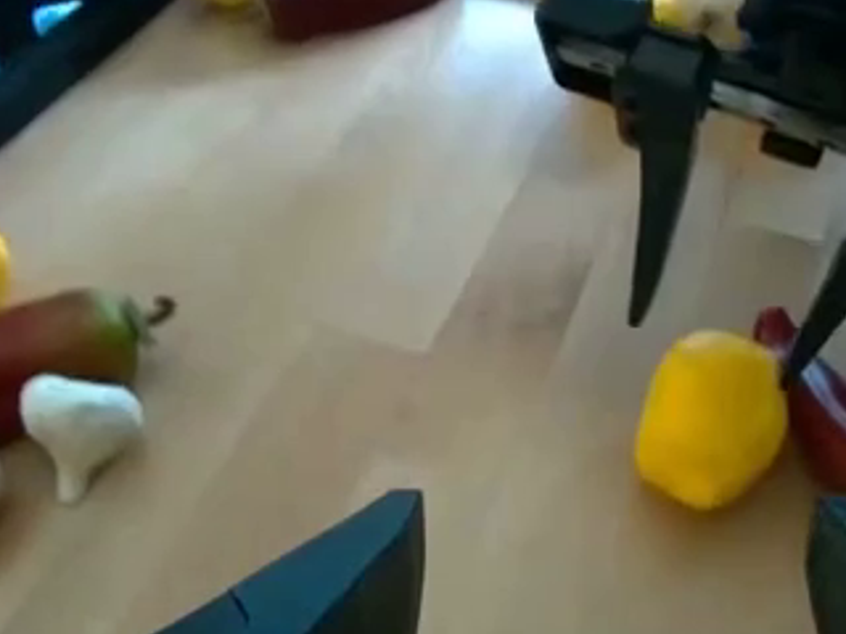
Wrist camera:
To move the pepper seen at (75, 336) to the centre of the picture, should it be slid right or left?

right

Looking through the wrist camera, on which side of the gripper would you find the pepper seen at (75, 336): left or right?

left

